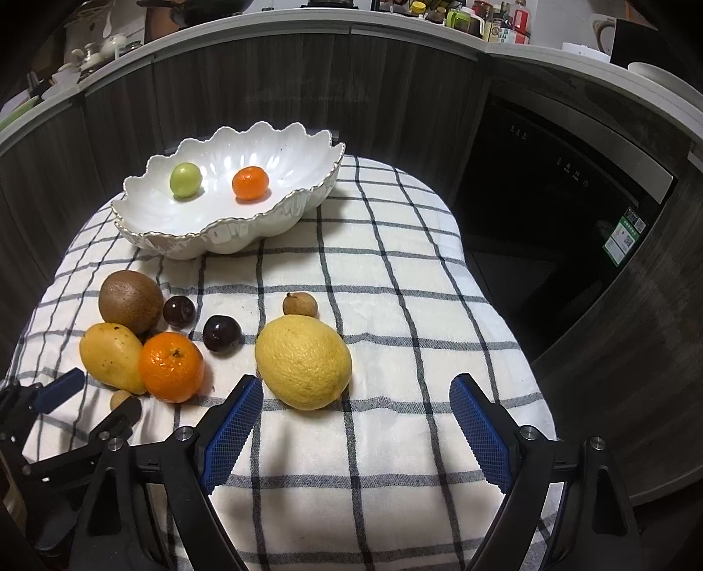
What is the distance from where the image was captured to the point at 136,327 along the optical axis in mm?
162

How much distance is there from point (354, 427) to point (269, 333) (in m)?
0.080

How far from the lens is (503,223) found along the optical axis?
0.582m

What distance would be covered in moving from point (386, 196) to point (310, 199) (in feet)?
0.474

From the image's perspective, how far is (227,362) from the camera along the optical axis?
0.592 ft

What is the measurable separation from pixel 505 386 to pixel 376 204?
0.257 m

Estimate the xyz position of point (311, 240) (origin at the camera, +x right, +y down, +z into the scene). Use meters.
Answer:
(-0.046, -0.065, 0.275)

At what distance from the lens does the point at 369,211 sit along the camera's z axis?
12.52 inches

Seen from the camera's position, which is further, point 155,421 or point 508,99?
point 508,99

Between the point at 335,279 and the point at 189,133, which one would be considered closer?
the point at 335,279

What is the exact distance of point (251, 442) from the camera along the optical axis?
14.7cm

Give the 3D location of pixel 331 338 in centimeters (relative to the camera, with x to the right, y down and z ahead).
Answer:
(-1.4, 2.1, 15.1)

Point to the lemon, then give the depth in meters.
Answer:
(303, 363), 0.136 meters

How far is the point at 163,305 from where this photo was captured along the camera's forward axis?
186 mm

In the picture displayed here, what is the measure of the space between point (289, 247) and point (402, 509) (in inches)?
9.73

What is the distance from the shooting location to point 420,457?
151 mm

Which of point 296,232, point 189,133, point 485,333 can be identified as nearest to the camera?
point 485,333

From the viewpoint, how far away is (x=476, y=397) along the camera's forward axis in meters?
0.090
